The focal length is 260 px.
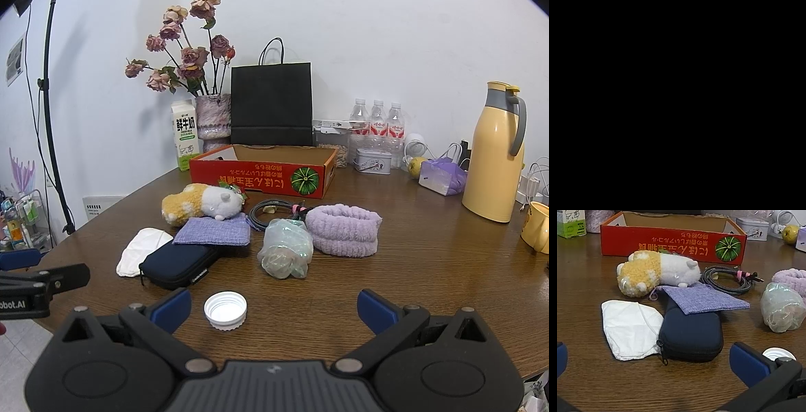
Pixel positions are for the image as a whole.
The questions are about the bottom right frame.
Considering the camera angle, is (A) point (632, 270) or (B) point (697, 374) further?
(A) point (632, 270)

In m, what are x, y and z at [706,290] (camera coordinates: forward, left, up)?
(0.376, -0.038, 0.030)

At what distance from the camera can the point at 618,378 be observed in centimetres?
24.6

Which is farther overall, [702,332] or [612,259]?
[612,259]

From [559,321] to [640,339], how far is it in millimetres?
122

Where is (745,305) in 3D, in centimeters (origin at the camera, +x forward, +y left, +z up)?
(33.5, -8.5, 0.6)

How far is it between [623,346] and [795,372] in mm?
215

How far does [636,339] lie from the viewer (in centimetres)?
28.7

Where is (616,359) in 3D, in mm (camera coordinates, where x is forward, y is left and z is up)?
(270, 70, -54)

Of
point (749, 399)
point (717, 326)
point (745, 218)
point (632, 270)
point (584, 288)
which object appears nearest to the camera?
point (749, 399)

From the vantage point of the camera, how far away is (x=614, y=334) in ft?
0.941

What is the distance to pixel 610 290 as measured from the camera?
41.0 centimetres

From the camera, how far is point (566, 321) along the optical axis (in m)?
0.320

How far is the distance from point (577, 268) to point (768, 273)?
41.4 centimetres

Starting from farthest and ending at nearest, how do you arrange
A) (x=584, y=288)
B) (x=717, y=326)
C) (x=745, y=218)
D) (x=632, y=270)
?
(x=745, y=218) > (x=584, y=288) > (x=632, y=270) > (x=717, y=326)

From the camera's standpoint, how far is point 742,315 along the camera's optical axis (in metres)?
0.377

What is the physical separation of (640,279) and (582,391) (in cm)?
19.1

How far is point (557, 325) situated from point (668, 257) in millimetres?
207

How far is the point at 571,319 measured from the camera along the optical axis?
32.5cm

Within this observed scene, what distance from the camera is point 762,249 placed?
71.8cm

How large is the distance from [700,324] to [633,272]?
13.7 centimetres

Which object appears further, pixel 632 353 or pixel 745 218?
pixel 745 218

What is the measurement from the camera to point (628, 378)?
0.249 meters
